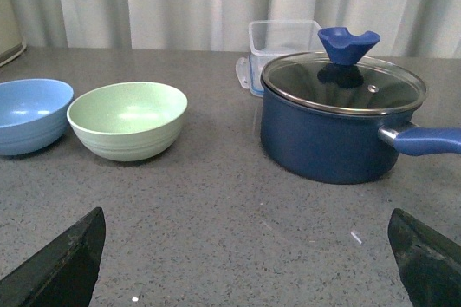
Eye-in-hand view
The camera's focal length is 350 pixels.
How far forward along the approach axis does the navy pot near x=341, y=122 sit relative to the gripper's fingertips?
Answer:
Around 206 mm to go.
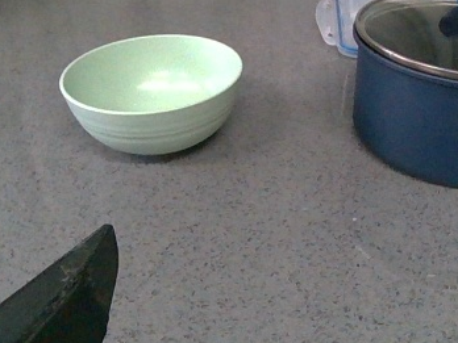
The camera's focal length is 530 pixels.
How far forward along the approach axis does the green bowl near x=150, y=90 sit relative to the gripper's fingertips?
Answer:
Around 330 mm to go.
